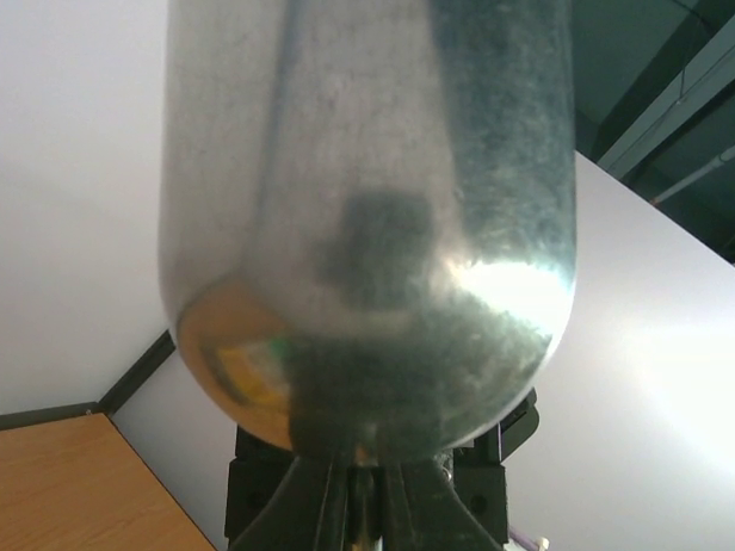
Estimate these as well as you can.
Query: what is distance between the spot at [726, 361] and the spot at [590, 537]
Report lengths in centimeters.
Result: 37.4cm
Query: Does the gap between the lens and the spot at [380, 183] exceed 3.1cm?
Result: yes
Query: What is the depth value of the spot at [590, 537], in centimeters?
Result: 77.7cm
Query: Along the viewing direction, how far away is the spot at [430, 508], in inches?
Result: 2.3in
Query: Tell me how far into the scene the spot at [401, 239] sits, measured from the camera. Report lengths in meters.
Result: 0.064m
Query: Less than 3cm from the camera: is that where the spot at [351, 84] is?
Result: no
